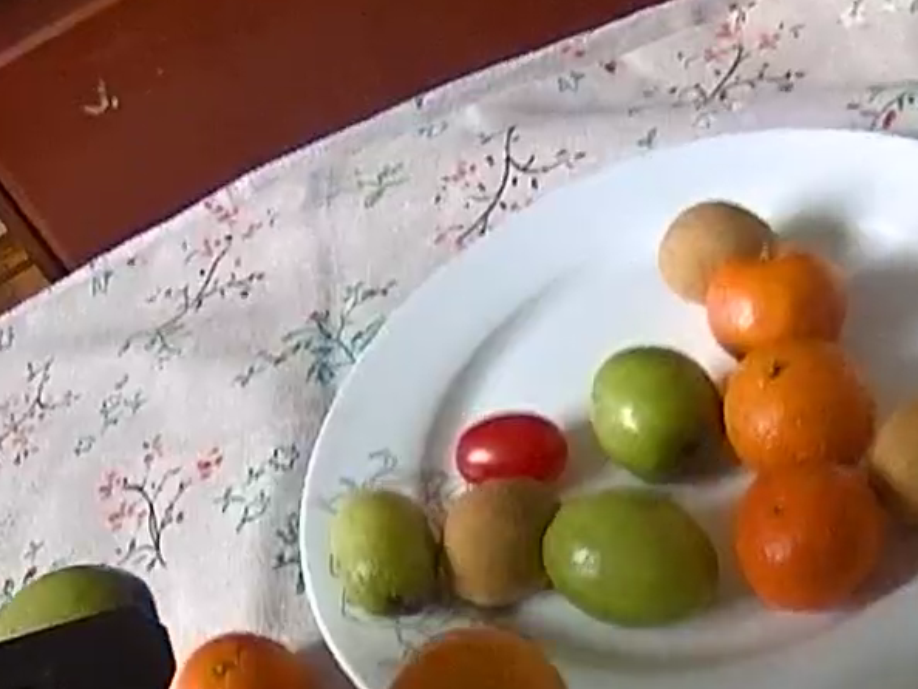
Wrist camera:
In the image, which direction should the orange seen at [809, 527] be nudged to increase its distance from the brown kiwi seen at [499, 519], left or right?
A) right
B) left
A)
If this image had been mistakenly mirrored left-to-right, on which side of the brown kiwi would the orange seen at [809, 527] appear, left or right?
A) left
B) right
A)
